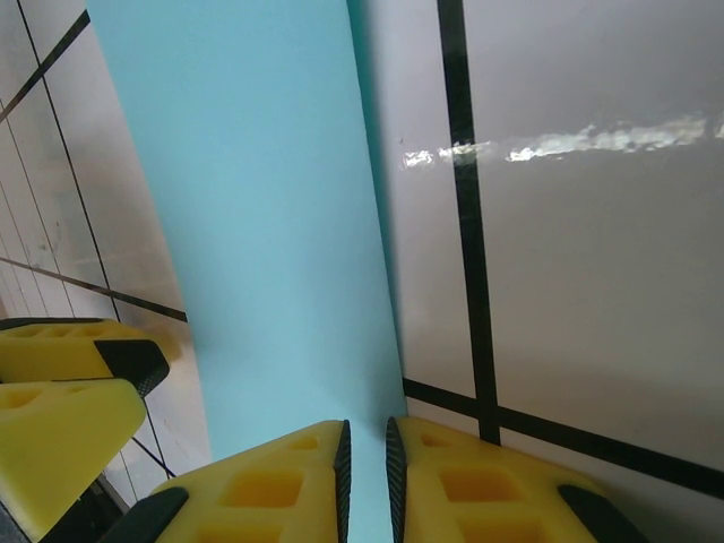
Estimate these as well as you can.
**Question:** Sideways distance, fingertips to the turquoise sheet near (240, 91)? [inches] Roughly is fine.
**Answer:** left 1

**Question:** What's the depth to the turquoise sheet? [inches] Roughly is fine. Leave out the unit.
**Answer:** 4

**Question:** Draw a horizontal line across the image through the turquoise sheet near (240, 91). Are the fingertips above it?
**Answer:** no

